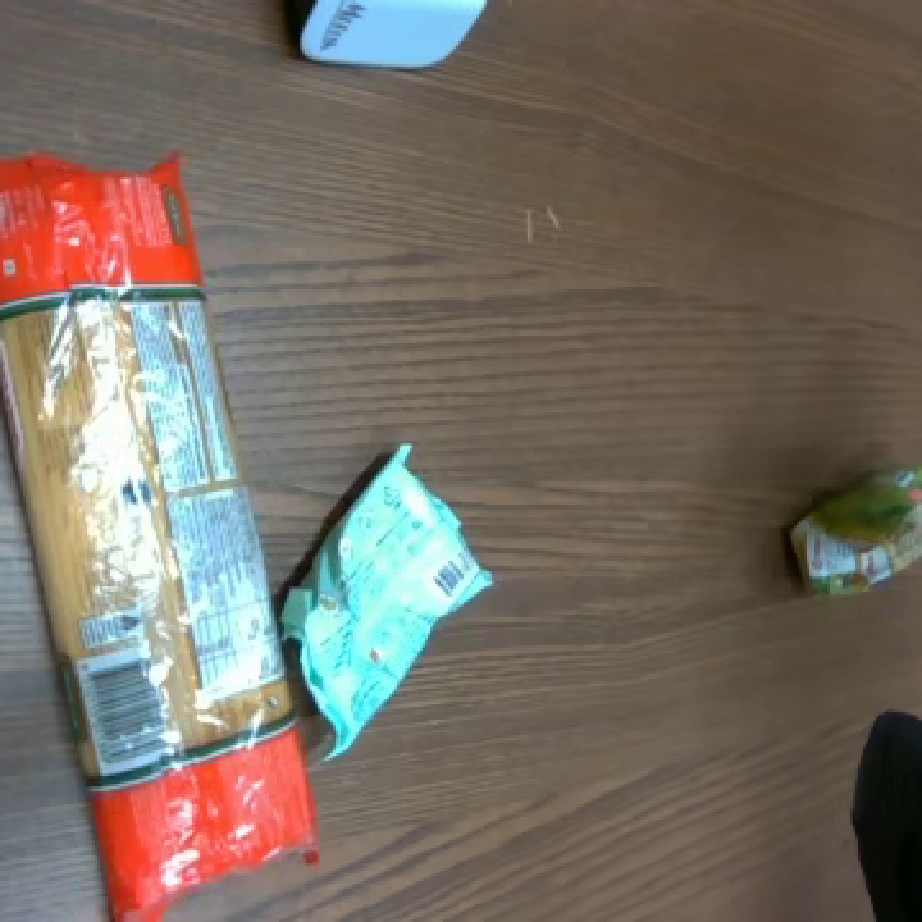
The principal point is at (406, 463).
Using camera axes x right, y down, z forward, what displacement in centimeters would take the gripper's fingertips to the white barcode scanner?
(-2.9, -23.7, 30.2)
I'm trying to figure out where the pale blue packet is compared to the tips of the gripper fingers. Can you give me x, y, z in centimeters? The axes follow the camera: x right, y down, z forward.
(-0.4, 1.7, 27.8)
